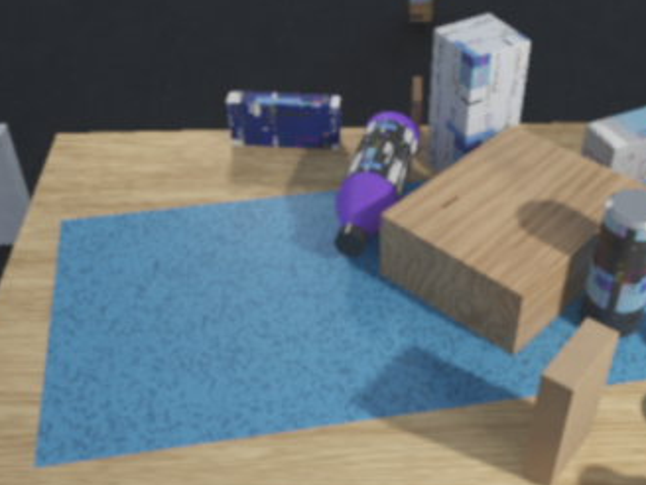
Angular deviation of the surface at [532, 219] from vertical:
90°
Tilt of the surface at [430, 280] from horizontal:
90°
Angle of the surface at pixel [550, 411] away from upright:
0°
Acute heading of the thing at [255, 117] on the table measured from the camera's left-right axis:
6°
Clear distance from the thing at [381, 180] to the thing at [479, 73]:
1 centimeter
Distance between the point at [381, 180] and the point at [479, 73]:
14 centimeters
